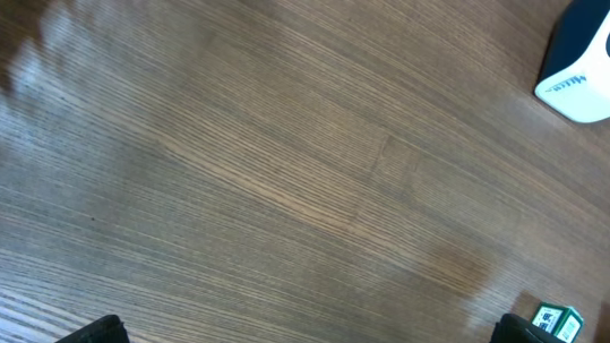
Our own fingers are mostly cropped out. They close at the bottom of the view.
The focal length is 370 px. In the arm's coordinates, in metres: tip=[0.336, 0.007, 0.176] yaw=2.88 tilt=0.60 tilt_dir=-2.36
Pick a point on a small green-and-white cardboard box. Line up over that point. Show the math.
Small green-and-white cardboard box: at (556, 318)
Where the gripper would land: (227, 263)
Gap right in the picture ≈ 0.311 m
Gap up in the picture ≈ -0.060 m
Picture right, in the arm's axes = (cos(yaw), sin(yaw)) = (cos(2.88), sin(2.88)) = (-0.966, 0.259)
Picture up, in the arm's axes = (-sin(yaw), cos(yaw)) = (-0.259, -0.966)
Move = gap right * picture right + gap up * picture up = 0.311 * (-0.966, 0.259) + (-0.060) * (-0.259, -0.966) = (-0.285, 0.139) m
Goal = tip + move = (0.336, 0.007) + (-0.285, 0.139) = (0.051, 0.146) m
Length of the move = sqrt((-0.285)^2 + 0.139^2) = 0.317 m
Lined up before moving (within 0.02 m)? 0.317 >= 0.02, so no
